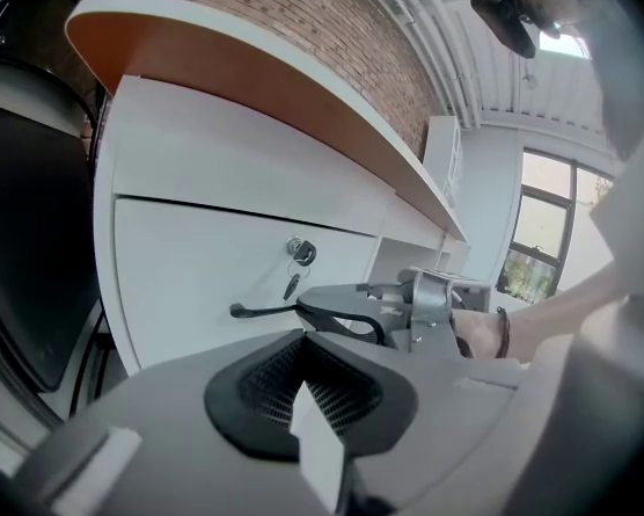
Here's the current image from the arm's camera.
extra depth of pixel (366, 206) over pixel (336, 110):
132 mm
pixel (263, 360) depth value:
71 mm
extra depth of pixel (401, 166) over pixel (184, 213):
60 mm
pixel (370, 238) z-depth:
257 mm
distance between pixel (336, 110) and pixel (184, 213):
126 mm
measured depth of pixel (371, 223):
244 mm
